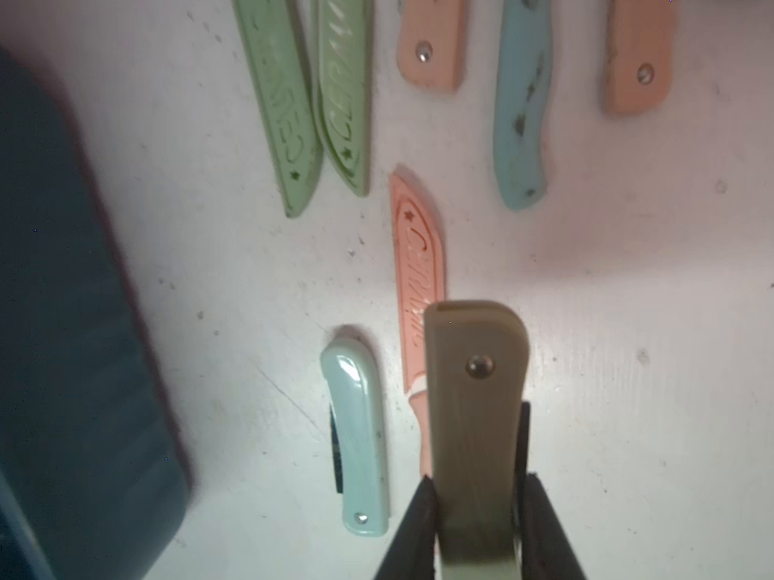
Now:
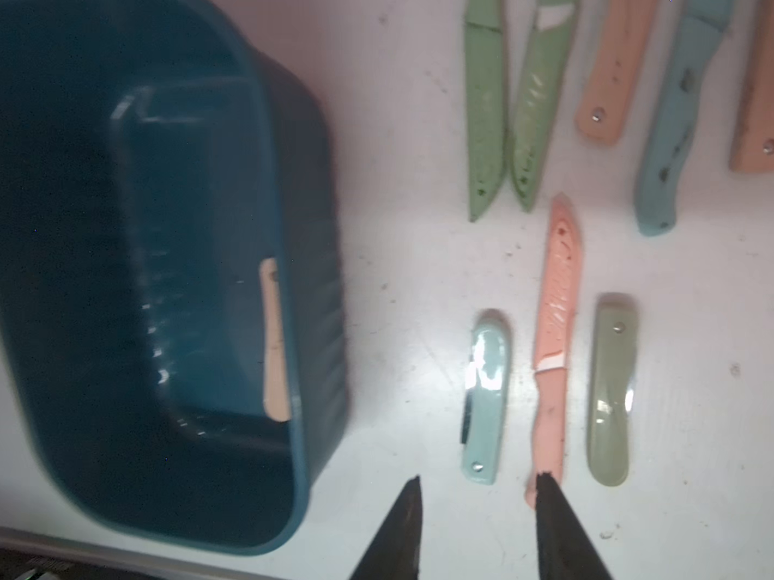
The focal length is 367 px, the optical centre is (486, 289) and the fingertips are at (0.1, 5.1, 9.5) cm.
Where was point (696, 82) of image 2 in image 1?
out of view
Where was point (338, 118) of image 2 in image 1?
[76, 92]
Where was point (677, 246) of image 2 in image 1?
[555, 216]
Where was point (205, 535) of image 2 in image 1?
out of view
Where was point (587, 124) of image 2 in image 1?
[413, 67]
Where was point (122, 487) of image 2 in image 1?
out of view
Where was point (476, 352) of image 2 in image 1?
[332, 382]
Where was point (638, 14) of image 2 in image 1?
out of view
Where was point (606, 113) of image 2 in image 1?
[434, 48]
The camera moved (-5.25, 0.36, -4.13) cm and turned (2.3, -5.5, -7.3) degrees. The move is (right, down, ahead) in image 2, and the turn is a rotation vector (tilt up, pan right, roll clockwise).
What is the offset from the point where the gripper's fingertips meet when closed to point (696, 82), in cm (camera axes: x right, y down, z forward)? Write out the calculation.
Same point in image 1: out of view, so can't triangulate
Estimated depth: about 16.4 cm
Right of the camera: about 9.4 cm
Down from the camera: about -8.7 cm
Offset = (right, down, depth) - fingertips = (9.4, -8.7, 16.4) - (0.1, 5.1, 9.5) = (9.3, -13.8, 6.9) cm
Would closing now pinch that exact spot? no
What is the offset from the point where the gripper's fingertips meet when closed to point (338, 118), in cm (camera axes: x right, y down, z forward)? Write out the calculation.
Same point in image 1: (76, 92)
Lens distortion: small
With the camera's turn undone = (76, 92) rotated by (-2.3, 5.5, 7.3) degrees = (178, 84)
Disparity in x = 178 - 338 = -160 px
Pixels from centre = 178 - 486 = -308 px
Depth = (focal length * move right - pixels from centre * move ahead) / disparity = (367 * (-5.25) - (-308) * (-4.13)) / (-160) = (-1926.75 - 1272.04) / (-160) = -3198.79 / (-160) = 20.0 cm
Right of the camera: about -8.0 cm
Down from the camera: about -8.7 cm
Offset = (right, down, depth) - fingertips = (-8.0, -8.7, 20.0) - (0.1, 5.1, 9.5) = (-8.1, -13.8, 10.5) cm
Would closing now pinch that exact spot? no
